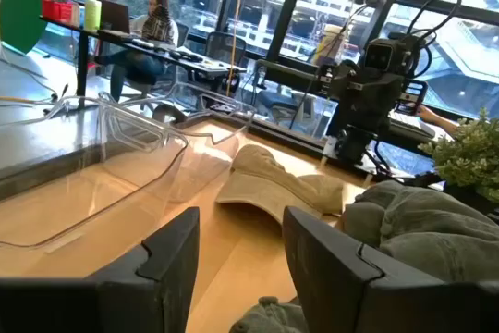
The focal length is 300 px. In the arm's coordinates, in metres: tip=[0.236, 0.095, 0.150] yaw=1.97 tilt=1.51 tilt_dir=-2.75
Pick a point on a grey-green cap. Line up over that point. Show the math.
Grey-green cap: at (435, 235)
Going straight down, the gripper lands: below the picture
Gap right in the picture ≈ 0.240 m
Gap up in the picture ≈ 0.163 m
Picture right, in the arm's axes = (cos(yaw), sin(yaw)) = (cos(1.97), sin(1.97)) = (-0.389, 0.921)
Picture up, in the arm's axes = (-sin(yaw), cos(yaw)) = (-0.921, -0.389)
Move = gap right × picture right + gap up × picture up = 0.240 × (-0.389, 0.921) + 0.163 × (-0.921, -0.389) = (-0.243, 0.158) m
New position = tip + move = (0.236, 0.095) + (-0.243, 0.158) = (-0.007, 0.253) m
Length of the move = √((-0.243)² + 0.158²) = 0.290 m
Lined up already (within 0.02 m)? 0.290 ≥ 0.02, so no
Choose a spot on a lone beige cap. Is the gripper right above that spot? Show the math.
Lone beige cap: at (273, 180)
Going straight down, the gripper lands: below the picture
Gap right in the picture ≈ 0.103 m
Gap up in the picture ≈ 0.303 m
Picture right, in the arm's axes = (cos(yaw), sin(yaw)) = (cos(1.97), sin(1.97)) = (-0.389, 0.921)
Picture up, in the arm's axes = (-sin(yaw), cos(yaw)) = (-0.921, -0.389)
Move = gap right × picture right + gap up × picture up = 0.103 × (-0.389, 0.921) + 0.303 × (-0.921, -0.389) = (-0.319, -0.023) m
New position = tip + move = (0.236, 0.095) + (-0.319, -0.023) = (-0.083, 0.072) m
Length of the move = √((-0.319)² + (-0.023)²) = 0.320 m
Lined up (within 0.02 m)? 0.320 ≥ 0.02, so no
